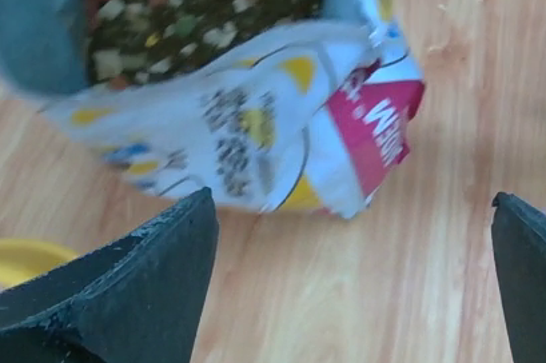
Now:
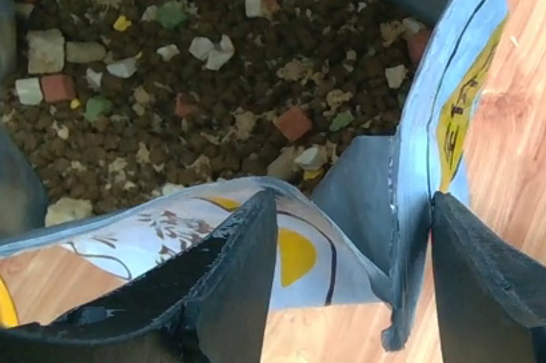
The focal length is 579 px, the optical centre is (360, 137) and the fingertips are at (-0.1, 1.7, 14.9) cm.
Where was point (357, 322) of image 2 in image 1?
[381, 238]
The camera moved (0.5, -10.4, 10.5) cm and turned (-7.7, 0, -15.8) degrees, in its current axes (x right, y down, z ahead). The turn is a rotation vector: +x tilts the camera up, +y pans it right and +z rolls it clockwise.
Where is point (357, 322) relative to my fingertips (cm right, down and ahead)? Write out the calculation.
Same point in image 1: (381, 238)
Lens distortion: small
Corrected for the turn = (381, 238) rotated by (7.7, 0, 15.8) degrees = (363, 162)
Disparity in y = 162 - 322 = -160 px
Pixels from centre = 162 - 137 = 25 px
Depth = (focal length * move down - pixels from centre * move ahead) / disparity = (579 * (-10.4) - 25 * 10.5) / (-160) = (-6021.6 - 262.5) / (-160) = -6284.1 / (-160) = 39.3 cm
Right of the camera = (x - centre x) * depth / focal length = (357 - 360) * 39.3 / 579 = -0.2 cm
Down from the camera = (y - centre y) * depth / focal length = (322 - 137) * 39.3 / 579 = 12.6 cm
Offset = (right, down, depth) - fingertips = (-0.2, 12.6, 39.3) - (-0.1, 1.7, 14.9) = (-0.1, 10.9, 24.4) cm
If I closed now, would that point be between the fingertips? no
